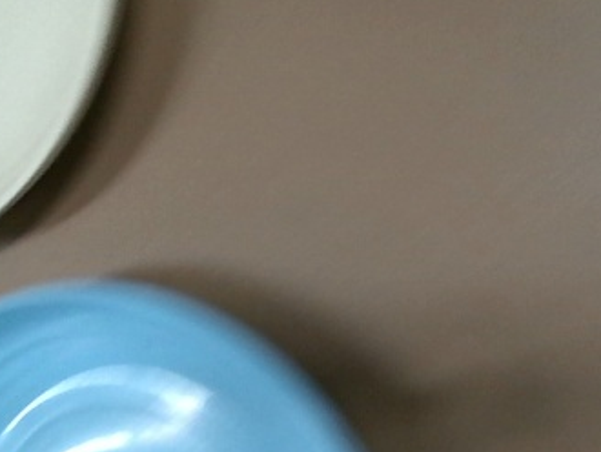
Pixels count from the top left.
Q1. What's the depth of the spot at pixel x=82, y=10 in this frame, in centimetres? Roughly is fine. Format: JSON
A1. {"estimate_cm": 24}

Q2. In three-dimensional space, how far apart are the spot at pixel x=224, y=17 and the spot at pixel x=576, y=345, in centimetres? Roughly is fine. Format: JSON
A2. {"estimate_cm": 14}

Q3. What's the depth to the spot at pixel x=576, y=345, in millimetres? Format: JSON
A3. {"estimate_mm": 190}

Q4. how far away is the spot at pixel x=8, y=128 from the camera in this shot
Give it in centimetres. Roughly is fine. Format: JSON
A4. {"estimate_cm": 25}

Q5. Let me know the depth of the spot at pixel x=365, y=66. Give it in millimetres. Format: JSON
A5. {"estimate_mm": 211}

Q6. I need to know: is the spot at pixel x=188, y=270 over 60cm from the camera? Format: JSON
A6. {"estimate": false}

